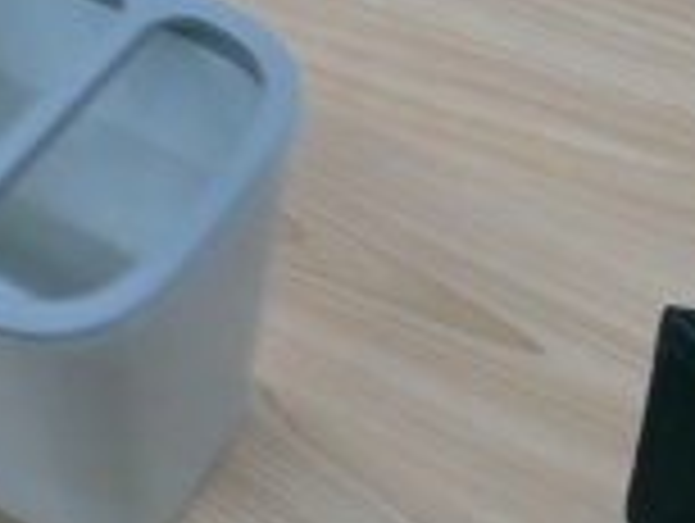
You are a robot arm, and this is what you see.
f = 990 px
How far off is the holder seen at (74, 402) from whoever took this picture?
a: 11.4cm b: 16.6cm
b
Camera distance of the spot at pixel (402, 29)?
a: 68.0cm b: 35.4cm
b
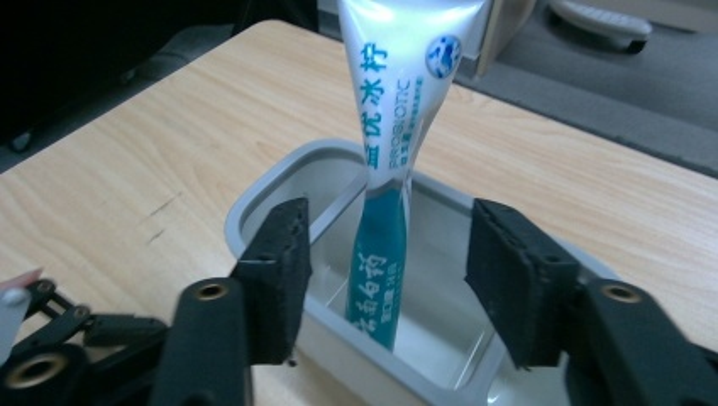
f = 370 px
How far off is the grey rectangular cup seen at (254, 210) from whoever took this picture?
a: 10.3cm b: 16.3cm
b
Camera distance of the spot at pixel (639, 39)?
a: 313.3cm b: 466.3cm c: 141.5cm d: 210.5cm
c
